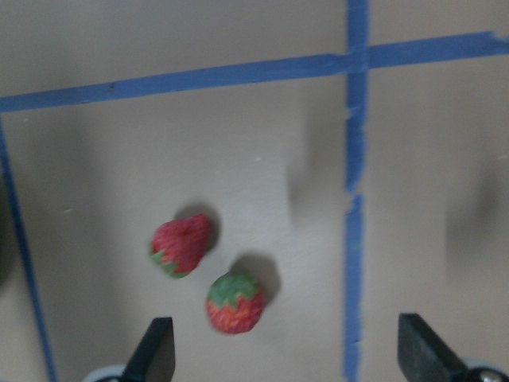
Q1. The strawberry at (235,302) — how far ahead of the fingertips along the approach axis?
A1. Around 0.040 meters.

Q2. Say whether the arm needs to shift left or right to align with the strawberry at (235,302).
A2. Left.

